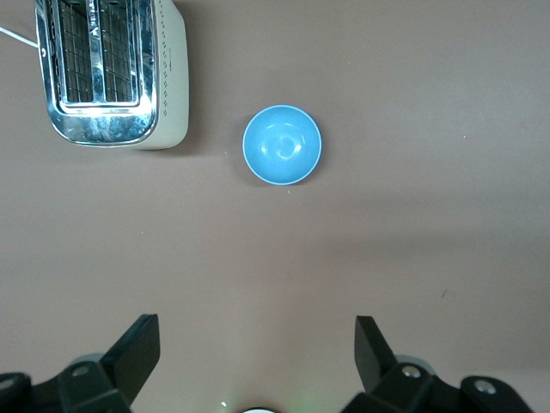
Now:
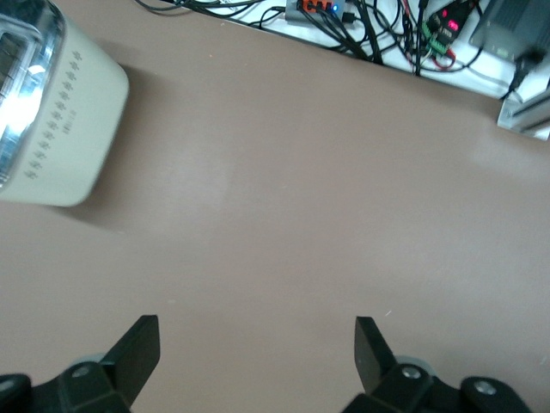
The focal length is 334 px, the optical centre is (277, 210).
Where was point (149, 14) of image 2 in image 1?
out of view
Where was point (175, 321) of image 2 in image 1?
[298, 205]
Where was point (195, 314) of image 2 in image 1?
[312, 194]
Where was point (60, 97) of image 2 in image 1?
[162, 36]
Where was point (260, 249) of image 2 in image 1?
[347, 122]
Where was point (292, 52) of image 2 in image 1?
out of view
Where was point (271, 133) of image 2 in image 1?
[322, 18]
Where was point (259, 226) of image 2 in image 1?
[339, 104]
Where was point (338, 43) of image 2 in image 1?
out of view
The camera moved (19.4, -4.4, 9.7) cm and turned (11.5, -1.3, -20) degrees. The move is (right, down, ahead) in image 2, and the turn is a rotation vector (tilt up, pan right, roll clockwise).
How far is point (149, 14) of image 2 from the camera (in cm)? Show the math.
Same point in image 1: out of view, so can't triangulate
Depth by eye ≈ 56.4 cm
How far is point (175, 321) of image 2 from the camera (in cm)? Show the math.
Same point in image 1: (298, 205)
Lens distortion: small
Without the rotation = (298, 205) rotated by (-11.5, 1.3, 20) degrees = (295, 280)
Shift in x = 295 - 175 = 120 px
Pixels from centre = 295 - 277 = 18 px
Depth = (focal length · move right - pixels from centre · move ahead) / shift = (334 · 19.4 - 18 · 9.7) / 120 = (6479.6 - 174.6) / 120 = 6305 / 120 = 52.5 cm
